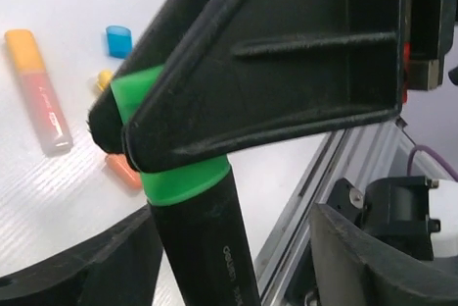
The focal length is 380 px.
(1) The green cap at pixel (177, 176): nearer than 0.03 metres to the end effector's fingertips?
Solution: no
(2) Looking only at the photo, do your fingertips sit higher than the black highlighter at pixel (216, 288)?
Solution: yes
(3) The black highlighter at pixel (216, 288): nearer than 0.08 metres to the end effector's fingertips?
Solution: yes
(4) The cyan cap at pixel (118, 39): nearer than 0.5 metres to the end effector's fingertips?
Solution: yes
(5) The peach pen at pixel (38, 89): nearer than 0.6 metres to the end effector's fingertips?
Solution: yes
